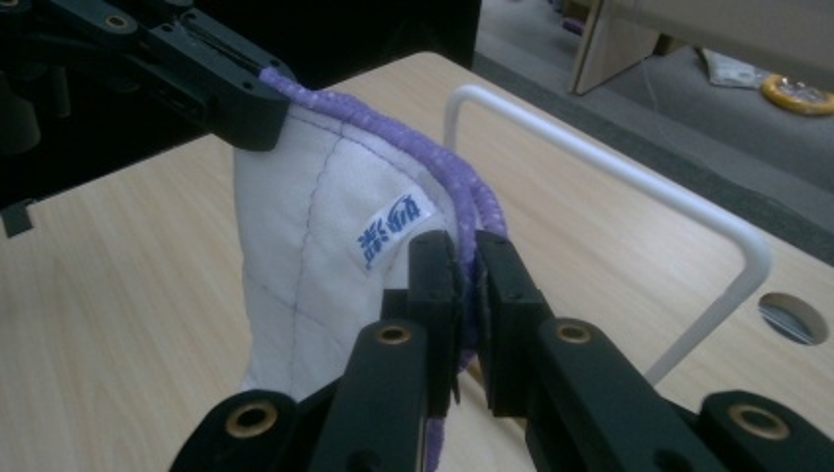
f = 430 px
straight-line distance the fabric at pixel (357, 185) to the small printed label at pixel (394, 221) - 0.6 in
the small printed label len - 0.9 in
